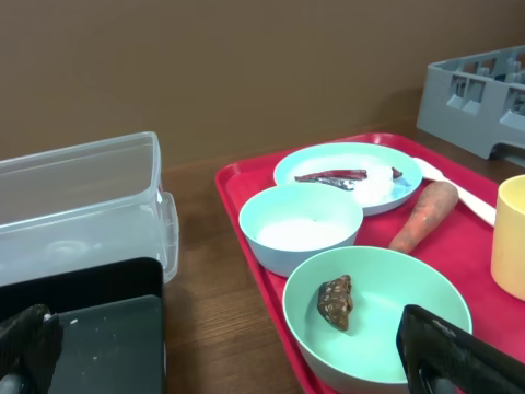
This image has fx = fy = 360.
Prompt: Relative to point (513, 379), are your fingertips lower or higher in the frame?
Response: In the frame, the fingertips appear higher than point (513, 379).

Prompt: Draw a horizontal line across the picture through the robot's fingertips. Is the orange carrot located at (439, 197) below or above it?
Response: The orange carrot located at (439, 197) appears above the robot's fingertips in the picture.

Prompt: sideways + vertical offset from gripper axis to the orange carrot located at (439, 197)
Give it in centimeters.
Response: It's 21.7cm right and 8.8cm down in the gripper's frame.

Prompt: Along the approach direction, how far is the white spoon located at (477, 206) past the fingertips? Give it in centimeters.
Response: Close to 26.7cm.

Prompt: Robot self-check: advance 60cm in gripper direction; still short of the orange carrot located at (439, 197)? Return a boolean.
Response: false

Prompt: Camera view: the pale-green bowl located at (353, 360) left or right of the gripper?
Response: The pale-green bowl located at (353, 360)? right.

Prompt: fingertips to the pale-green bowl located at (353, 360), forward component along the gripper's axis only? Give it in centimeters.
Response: 10.9cm along the approach axis.

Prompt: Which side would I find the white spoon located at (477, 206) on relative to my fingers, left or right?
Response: right

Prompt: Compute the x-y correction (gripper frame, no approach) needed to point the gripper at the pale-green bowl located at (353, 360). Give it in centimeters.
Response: The gripper should go 9.2cm right and 14.8cm down.

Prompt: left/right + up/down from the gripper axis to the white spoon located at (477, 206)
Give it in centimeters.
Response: The in-plane displacement from the gripper axis to the white spoon located at (477, 206) amounts to 26.7cm right and 10.2cm down.

